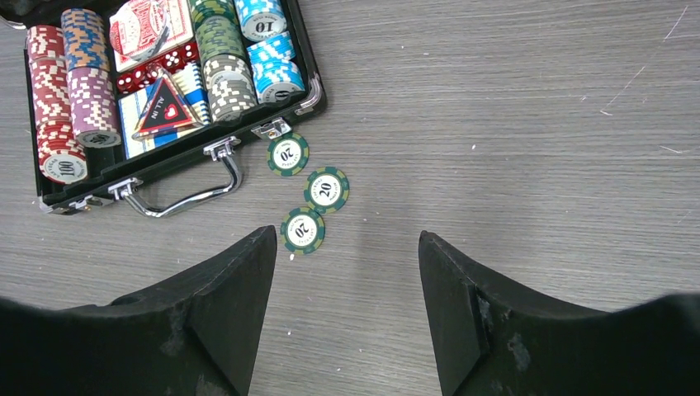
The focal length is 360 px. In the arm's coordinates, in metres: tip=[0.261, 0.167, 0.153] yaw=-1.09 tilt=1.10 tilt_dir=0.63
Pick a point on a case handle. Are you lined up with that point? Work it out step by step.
Case handle: pixel (222, 153)
Spot straight below the gripper: (397, 254)
Error right in the image ≈ -0.141 m
Error up in the image ≈ 0.085 m
Image right, in the arm's axes = (cos(yaw), sin(yaw)) = (cos(-1.09), sin(-1.09)) = (0.462, -0.887)
Image up, in the arm's axes = (-sin(yaw), cos(yaw)) = (0.887, 0.462)
Move = error right × image right + error up × image up = -0.141 × (0.462, -0.887) + 0.085 × (0.887, 0.462) = (0.010, 0.164) m
Goal = tip + move = (0.261, 0.167) + (0.010, 0.164) = (0.271, 0.331) m
Distance to move = √(0.010² + 0.164²) = 0.164 m
Lined up (within 0.02 m)? 0.164 ≥ 0.02, so no
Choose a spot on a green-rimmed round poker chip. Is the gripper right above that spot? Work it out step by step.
Green-rimmed round poker chip: pixel (302, 230)
Spot straight below the gripper: (397, 254)
Error right in the image ≈ -0.079 m
Error up in the image ≈ 0.021 m
Image right, in the arm's axes = (cos(yaw), sin(yaw)) = (cos(-1.09), sin(-1.09)) = (0.462, -0.887)
Image up, in the arm's axes = (-sin(yaw), cos(yaw)) = (0.887, 0.462)
Move = error right × image right + error up × image up = -0.079 × (0.462, -0.887) + 0.021 × (0.887, 0.462) = (-0.018, 0.080) m
Goal = tip + move = (0.261, 0.167) + (-0.018, 0.080) = (0.243, 0.247) m
Distance to move = √((-0.018)² + 0.080²) = 0.082 m
Lined up (within 0.02 m)? 0.082 ≥ 0.02, so no
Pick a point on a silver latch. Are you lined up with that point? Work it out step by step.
Silver latch: pixel (276, 128)
Spot straight below the gripper: (397, 254)
Error right in the image ≈ -0.093 m
Error up in the image ≈ 0.103 m
Image right, in the arm's axes = (cos(yaw), sin(yaw)) = (cos(-1.09), sin(-1.09)) = (0.462, -0.887)
Image up, in the arm's axes = (-sin(yaw), cos(yaw)) = (0.887, 0.462)
Move = error right × image right + error up × image up = -0.093 × (0.462, -0.887) + 0.103 × (0.887, 0.462) = (0.048, 0.130) m
Goal = tip + move = (0.261, 0.167) + (0.048, 0.130) = (0.309, 0.297) m
Distance to move = √(0.048² + 0.130²) = 0.139 m
Lined up (within 0.02 m)? 0.139 ≥ 0.02, so no
